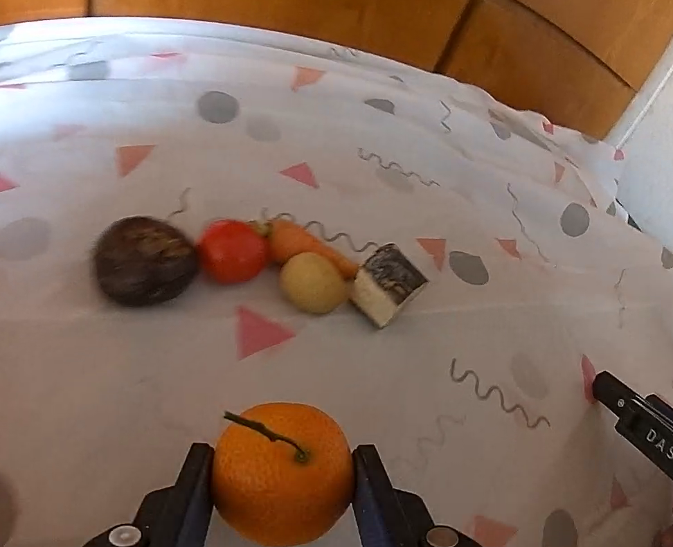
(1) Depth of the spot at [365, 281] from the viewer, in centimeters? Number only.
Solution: 19.0
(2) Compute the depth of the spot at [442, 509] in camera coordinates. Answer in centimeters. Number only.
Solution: 14.8
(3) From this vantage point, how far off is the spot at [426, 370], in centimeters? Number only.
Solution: 19.6
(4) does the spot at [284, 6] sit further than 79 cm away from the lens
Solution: no
